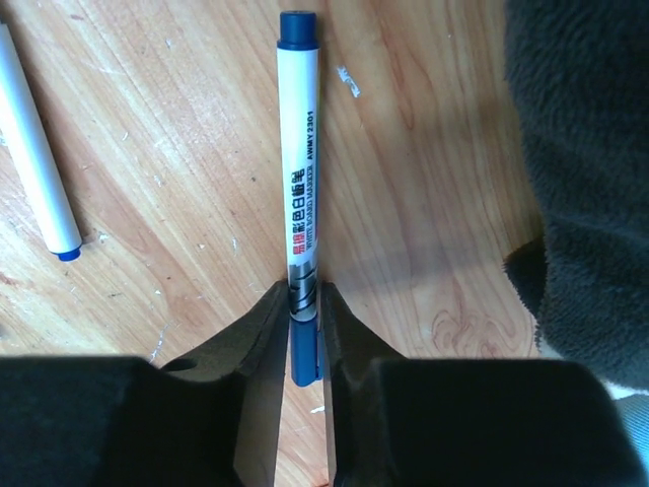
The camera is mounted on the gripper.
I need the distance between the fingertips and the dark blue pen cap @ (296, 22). 9.1 cm.
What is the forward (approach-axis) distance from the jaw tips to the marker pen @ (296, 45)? 1.3 cm.
